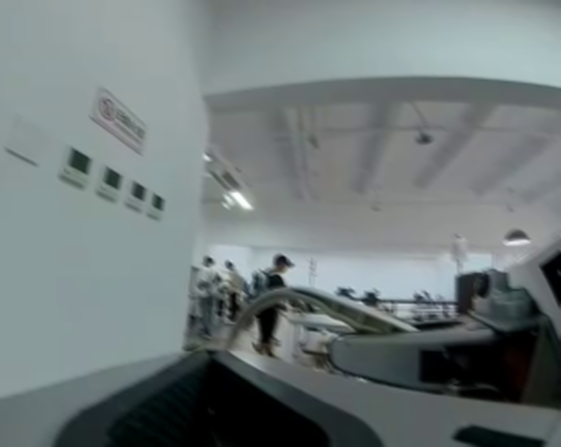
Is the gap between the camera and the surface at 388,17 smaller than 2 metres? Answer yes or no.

yes

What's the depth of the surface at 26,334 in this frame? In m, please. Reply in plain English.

It's 0.41 metres away.

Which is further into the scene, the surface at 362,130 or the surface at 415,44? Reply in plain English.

It would be the surface at 362,130.

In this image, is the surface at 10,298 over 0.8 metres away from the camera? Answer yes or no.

no

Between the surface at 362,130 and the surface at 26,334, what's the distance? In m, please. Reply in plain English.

Straight line: 3.81 metres.

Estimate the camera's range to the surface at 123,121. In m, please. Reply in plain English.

Close to 0.74 metres.

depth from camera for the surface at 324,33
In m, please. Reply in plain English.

I'd estimate 1.34 metres.

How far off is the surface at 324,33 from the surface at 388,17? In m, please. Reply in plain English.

About 0.37 metres.

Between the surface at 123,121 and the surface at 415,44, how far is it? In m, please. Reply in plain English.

Somewhere around 1.42 metres.

